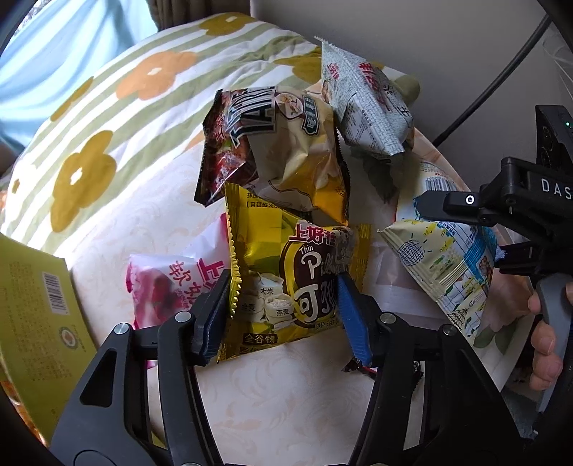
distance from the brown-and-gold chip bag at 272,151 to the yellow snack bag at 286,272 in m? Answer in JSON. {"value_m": 0.069}
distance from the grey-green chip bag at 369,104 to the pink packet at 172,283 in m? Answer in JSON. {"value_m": 0.183}
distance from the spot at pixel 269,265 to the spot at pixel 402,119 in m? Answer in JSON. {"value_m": 0.136}
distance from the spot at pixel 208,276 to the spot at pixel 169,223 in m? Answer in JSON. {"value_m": 0.086}
